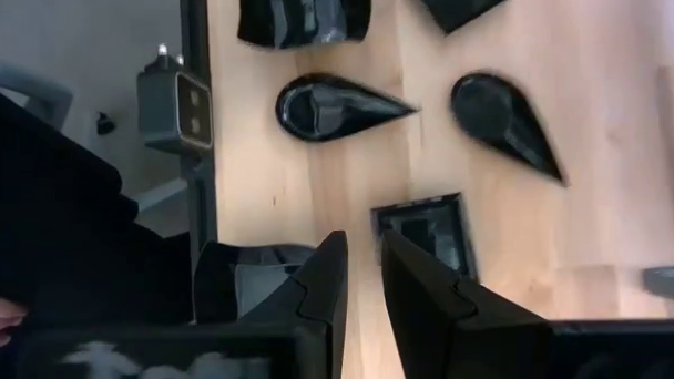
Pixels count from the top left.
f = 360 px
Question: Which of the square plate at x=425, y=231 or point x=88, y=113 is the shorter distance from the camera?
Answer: the square plate at x=425, y=231

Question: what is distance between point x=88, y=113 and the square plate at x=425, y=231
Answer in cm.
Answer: 122.4cm

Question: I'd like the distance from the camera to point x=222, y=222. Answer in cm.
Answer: 25.8cm

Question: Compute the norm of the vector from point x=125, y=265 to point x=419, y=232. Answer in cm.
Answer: 47.3cm

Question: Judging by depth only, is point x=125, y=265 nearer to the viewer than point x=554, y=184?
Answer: no

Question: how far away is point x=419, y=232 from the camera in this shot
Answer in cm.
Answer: 24.1cm

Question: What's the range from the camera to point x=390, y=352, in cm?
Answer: 24.6cm

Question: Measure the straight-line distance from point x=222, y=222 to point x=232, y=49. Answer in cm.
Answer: 12.7cm

